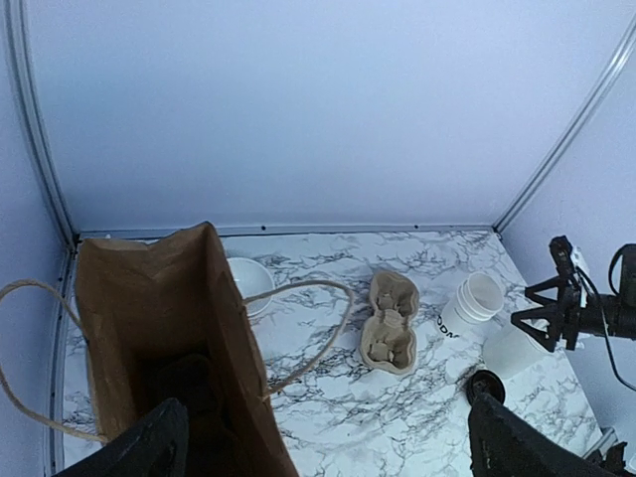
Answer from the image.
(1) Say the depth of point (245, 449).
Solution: Approx. 0.341m
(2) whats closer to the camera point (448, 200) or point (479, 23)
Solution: Point (479, 23)
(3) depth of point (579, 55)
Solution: Approx. 0.544m
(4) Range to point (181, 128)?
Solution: Approx. 0.508m
